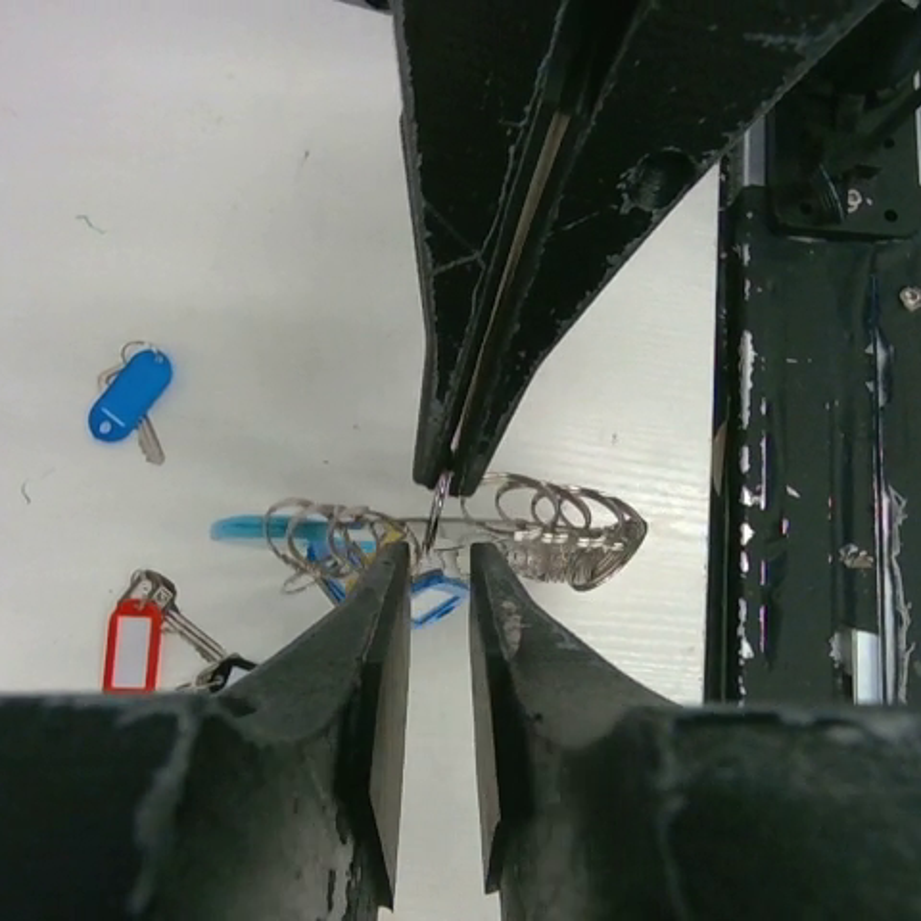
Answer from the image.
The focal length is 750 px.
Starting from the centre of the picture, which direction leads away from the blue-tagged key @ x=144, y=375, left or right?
right

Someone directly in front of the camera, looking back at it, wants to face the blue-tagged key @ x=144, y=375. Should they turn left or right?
right

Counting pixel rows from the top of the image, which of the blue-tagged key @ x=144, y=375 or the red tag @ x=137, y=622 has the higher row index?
the red tag

